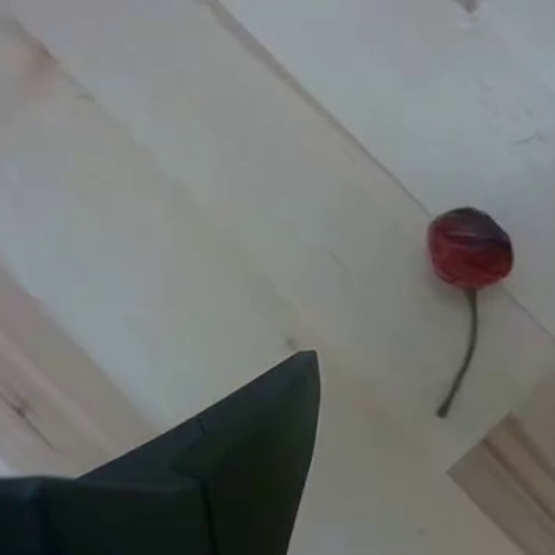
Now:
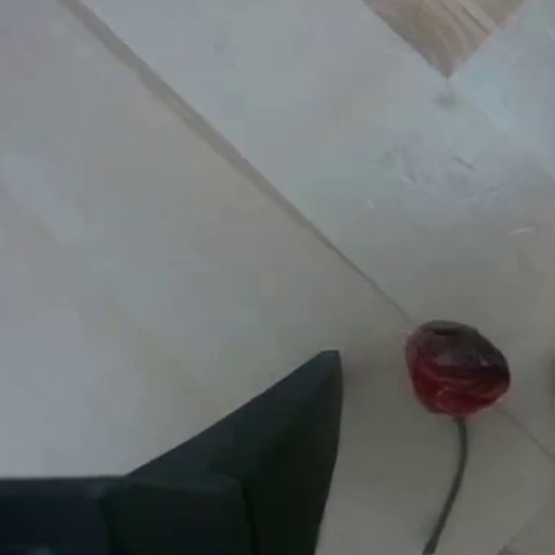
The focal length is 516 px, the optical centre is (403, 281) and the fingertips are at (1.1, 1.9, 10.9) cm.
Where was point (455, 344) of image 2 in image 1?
[469, 221]
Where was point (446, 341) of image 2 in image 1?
[462, 219]
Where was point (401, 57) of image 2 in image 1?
out of view
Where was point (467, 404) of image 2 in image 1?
[477, 275]
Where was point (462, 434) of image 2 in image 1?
[473, 307]
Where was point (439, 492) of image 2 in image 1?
[452, 359]
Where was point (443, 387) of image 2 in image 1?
[458, 255]
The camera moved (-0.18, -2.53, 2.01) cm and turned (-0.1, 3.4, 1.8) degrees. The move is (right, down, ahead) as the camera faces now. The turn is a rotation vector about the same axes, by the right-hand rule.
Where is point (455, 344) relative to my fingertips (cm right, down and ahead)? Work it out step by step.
Match in image 1: (469, 221)
Lens distortion: small
Without the rotation = (469, 221) rotated by (0.1, -3.4, -1.8) degrees = (436, 219)
Parallax in y = 219 - 344 = -125 px
Pixels from centre = 219 - 281 = -62 px
Depth = (focal length × move down - pixels from centre × move ahead) / parallax = (516 × (-2.53) - (-62) × 2.01) / (-125) = (-1305.48 - (-124.62)) / (-125) = -1180.86 / (-125) = 9.4 cm
Right of the camera = (x - centre x) × depth / focal length = (455 - 403) × 9.4 / 516 = 0.9 cm
Down from the camera = (y - centre y) × depth / focal length = (344 - 281) × 9.4 / 516 = 1.1 cm
Offset = (right, down, depth) - fingertips = (0.9, 1.1, 9.4) - (1.1, 1.9, 10.9) = (-0.2, -0.8, -1.5) cm
Between the fingers? maybe
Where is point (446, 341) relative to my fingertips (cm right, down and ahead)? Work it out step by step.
Match in image 1: (462, 219)
Lens distortion: small
Without the rotation = (462, 219) rotated by (0.1, -3.4, -1.8) degrees = (429, 217)
Parallax in y = 217 - 341 = -124 px
Pixels from centre = 217 - 281 = -64 px
Depth = (focal length × move down - pixels from centre × move ahead) / parallax = (516 × (-2.53) - (-64) × 2.01) / (-124) = (-1305.48 - (-128.64)) / (-124) = -1176.84 / (-124) = 9.5 cm
Right of the camera = (x - centre x) × depth / focal length = (446 - 403) × 9.5 / 516 = 0.8 cm
Down from the camera = (y - centre y) × depth / focal length = (341 - 281) × 9.5 / 516 = 1.1 cm
Offset = (right, down, depth) - fingertips = (0.8, 1.1, 9.5) - (1.1, 1.9, 10.9) = (-0.3, -0.8, -1.4) cm
Between the fingers? maybe
